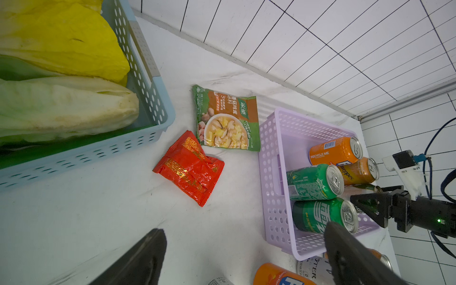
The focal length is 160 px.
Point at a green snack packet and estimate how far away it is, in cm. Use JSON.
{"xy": [227, 114], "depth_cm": 34.0}
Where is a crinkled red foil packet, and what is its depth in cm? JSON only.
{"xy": [193, 170], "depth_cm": 26.4}
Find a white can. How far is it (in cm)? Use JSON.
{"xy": [314, 268], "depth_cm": 30.2}
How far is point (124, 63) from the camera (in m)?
0.19
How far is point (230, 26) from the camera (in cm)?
36.2
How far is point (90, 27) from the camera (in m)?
0.17
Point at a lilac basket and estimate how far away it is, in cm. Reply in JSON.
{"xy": [292, 132], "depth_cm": 42.5}
